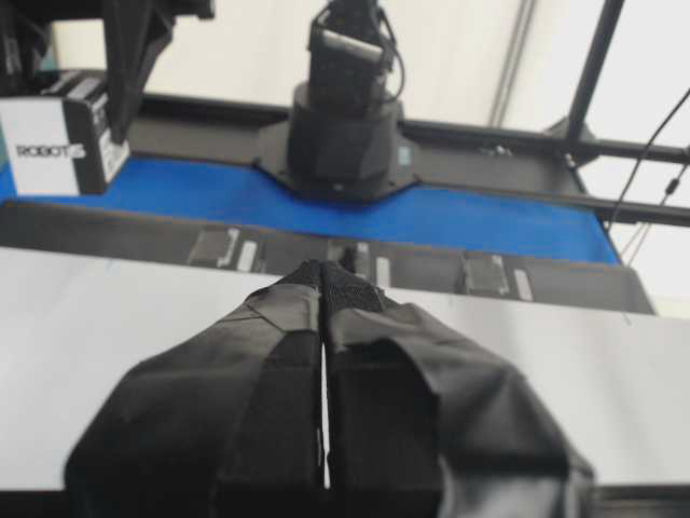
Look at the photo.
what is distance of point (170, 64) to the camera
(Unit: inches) 59.0 in.
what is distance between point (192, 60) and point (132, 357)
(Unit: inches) 49.9 in.
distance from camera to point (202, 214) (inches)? 28.5 in.
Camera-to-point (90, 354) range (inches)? 13.1 in.
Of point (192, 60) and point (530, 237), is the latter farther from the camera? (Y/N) N.
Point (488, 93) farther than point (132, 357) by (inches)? 47.6 in.
